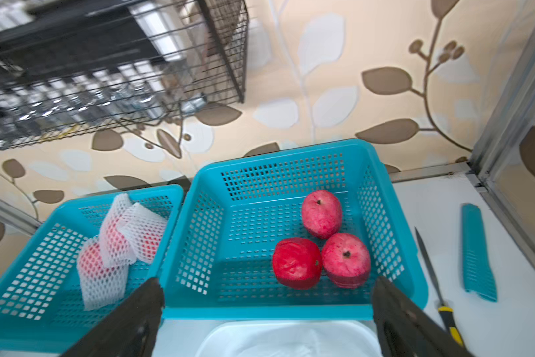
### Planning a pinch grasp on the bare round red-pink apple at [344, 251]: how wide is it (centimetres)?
6.5 centimetres

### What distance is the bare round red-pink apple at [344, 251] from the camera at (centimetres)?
32.0 centimetres

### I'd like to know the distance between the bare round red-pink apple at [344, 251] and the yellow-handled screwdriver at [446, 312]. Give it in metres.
0.145 metres

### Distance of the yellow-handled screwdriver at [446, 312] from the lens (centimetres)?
29.6 centimetres

